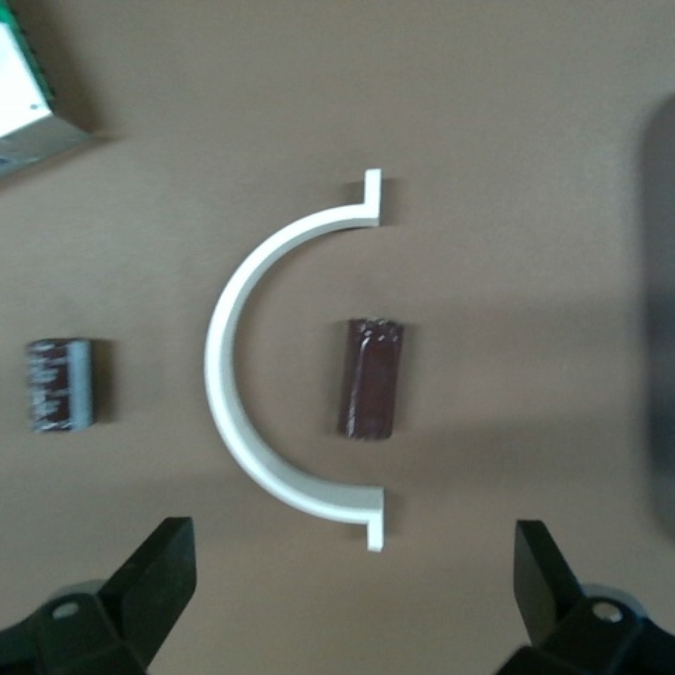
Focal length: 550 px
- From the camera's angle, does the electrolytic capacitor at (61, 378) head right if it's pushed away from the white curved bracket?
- No
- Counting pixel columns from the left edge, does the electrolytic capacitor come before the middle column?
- Yes
